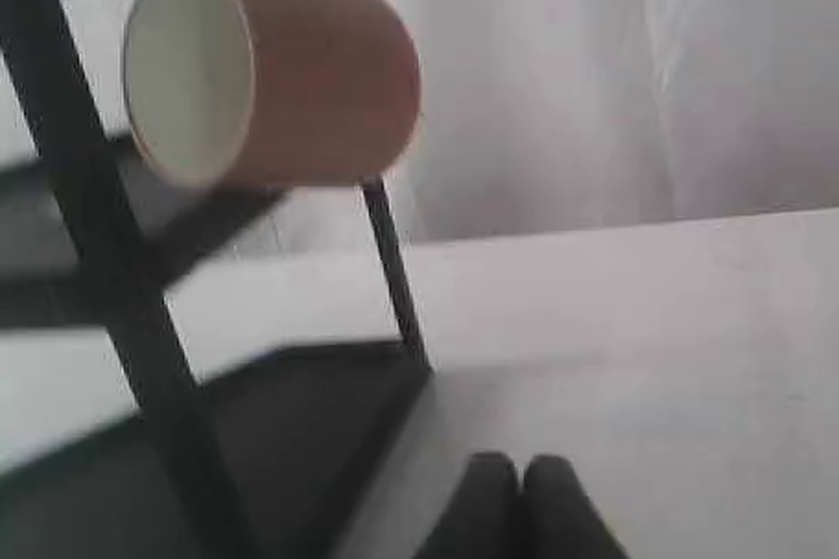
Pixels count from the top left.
Identify whether the pink mug near (277, 71) is left or right of the gripper in the image. -> left
Does reaching the rack post near (100, 246) mean moving the hand left or right? -> left
Along the direction of approach, how far does the rack post near (100, 246) lie ahead of the tips? No need to be exact. -> 197 millimeters
Given the gripper's current pointing direction, how far ahead of the fingertips is the pink mug near (277, 71)? No need to be exact. -> 232 millimeters
